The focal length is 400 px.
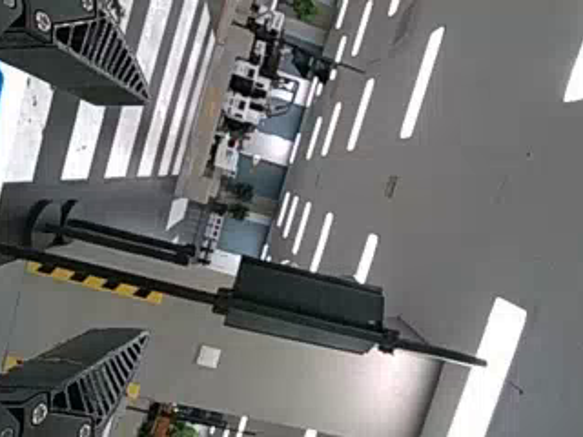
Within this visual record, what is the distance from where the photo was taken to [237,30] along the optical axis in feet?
20.897

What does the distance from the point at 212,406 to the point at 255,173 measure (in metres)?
9.931

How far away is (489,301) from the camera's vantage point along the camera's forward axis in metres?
2.364

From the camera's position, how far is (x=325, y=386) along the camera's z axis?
97.61 inches

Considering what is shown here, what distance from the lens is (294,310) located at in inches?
68.78

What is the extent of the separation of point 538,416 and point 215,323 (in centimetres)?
172.3

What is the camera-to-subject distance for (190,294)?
1649 millimetres

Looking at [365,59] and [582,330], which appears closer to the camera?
[582,330]

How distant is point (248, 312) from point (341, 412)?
4.180ft

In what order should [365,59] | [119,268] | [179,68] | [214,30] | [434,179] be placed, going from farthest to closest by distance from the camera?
1. [365,59]
2. [214,30]
3. [179,68]
4. [434,179]
5. [119,268]

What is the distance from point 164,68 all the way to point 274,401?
3121 millimetres

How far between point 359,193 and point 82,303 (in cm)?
385.5

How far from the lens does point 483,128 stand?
2.907m

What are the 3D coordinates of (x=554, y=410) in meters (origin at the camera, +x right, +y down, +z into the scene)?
(1.175, 0.860, 1.739)

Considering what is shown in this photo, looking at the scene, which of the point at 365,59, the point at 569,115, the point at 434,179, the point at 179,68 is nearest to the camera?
the point at 569,115

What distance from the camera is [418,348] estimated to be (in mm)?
1757

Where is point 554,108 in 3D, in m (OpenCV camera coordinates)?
(1.521, -0.638, 2.245)

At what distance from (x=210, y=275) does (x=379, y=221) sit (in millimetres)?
2376

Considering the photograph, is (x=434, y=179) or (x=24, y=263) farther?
(x=434, y=179)

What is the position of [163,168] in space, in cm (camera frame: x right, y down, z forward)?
(-159.6, -62.4, 490.9)

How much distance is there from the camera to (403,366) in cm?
252.8

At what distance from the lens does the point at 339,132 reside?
758.4 cm

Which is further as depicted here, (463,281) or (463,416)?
(463,281)
